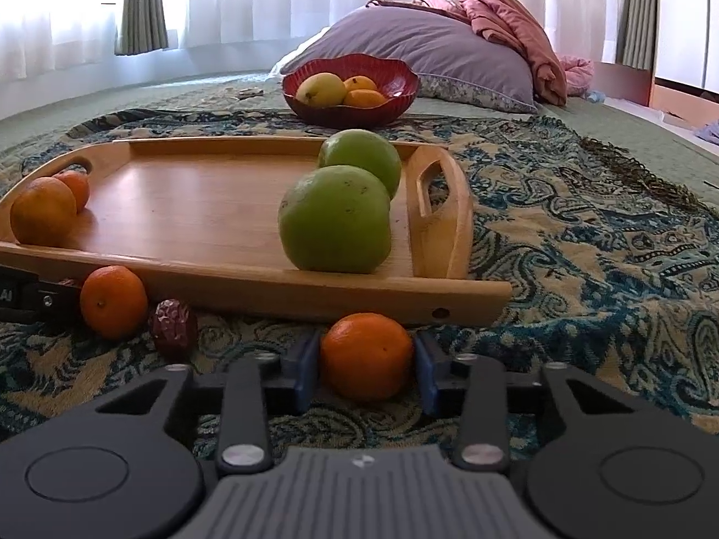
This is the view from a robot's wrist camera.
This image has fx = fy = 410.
whats closer to the camera the green fruit seen at (334, 227) or the orange seen at (368, 348)
Answer: The orange, I think.
Determine the physical width of the green fruit seen at (334, 227). No need to be exact.
Answer: 5 centimeters or so.
Calculate the distance from the green fruit seen at (334, 227) to the purple pillow seen at (456, 66). No need to be exact.
Answer: The distance is about 84 centimeters.
Could you check which is nearer to the camera, the red bowl seen at (395, 80) or the purple pillow seen at (456, 66)?
Answer: The red bowl is the nearer one.
